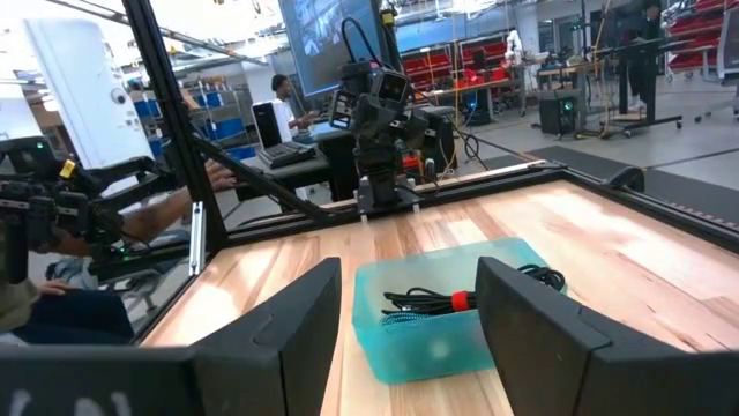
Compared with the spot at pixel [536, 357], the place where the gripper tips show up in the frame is higher.
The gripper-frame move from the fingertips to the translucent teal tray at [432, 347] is 38 mm right, 161 mm down and 154 mm forward.
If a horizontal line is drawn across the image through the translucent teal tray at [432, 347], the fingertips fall above it.
